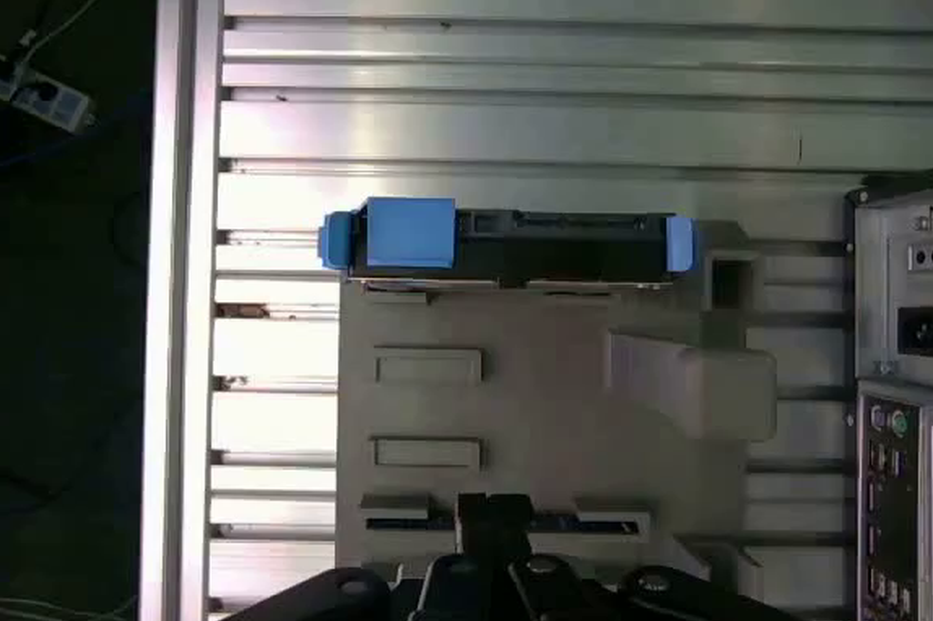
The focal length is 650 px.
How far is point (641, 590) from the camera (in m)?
0.107
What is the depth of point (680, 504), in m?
0.339
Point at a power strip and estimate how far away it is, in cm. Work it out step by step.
Location: (67, 111)
Opposite edges: (21, 110), (38, 73)
Apparent size = √((38 − 21)² + (110 − 73)²) = 41 px
True size ≈ 7.4 cm
Distance = focal length × true size / apparent size = 650 × 7.4 / 41 = 117.3 cm
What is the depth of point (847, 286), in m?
0.352
